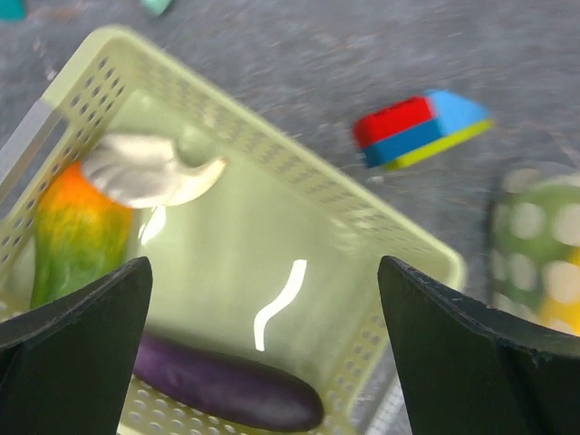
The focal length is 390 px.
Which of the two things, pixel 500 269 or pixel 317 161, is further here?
pixel 500 269

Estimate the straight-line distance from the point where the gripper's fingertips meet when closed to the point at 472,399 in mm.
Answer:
83

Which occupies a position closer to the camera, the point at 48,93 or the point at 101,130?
the point at 48,93

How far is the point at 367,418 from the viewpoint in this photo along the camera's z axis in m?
0.280

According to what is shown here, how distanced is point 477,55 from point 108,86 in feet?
1.117

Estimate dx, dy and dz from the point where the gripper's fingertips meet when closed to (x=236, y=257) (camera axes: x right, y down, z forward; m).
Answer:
(-0.035, 0.015, 0.176)

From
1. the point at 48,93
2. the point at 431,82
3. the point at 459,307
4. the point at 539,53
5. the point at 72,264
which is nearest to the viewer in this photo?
the point at 459,307

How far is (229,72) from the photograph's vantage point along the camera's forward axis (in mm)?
330

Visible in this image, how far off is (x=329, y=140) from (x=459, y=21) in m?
0.182

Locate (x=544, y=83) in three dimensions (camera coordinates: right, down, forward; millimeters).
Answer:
(259, -137, 411)

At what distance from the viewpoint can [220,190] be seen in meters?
0.323

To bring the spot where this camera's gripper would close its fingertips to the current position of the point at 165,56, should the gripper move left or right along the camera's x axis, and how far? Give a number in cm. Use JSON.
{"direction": "left", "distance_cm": 6.7}

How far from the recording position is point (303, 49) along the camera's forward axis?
1.136ft

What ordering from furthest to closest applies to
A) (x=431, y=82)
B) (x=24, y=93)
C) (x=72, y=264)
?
1. (x=431, y=82)
2. (x=24, y=93)
3. (x=72, y=264)

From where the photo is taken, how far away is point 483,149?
1.282ft

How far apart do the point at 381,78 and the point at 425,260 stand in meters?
0.173

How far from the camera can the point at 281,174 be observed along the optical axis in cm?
31.4

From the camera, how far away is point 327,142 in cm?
35.0

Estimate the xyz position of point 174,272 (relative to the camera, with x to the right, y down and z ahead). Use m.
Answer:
(-0.094, 0.044, 0.312)

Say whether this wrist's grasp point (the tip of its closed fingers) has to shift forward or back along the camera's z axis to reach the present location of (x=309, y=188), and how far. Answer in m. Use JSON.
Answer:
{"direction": "forward", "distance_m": 0.160}

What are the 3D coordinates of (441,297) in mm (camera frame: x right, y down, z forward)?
(39, 21, 103)

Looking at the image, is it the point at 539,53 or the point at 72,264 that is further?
the point at 539,53

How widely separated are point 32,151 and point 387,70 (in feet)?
0.978

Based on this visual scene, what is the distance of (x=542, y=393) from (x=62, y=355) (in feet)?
0.298

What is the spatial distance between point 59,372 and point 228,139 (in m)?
0.240

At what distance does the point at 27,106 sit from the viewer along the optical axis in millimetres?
290

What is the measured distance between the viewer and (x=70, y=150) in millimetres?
269
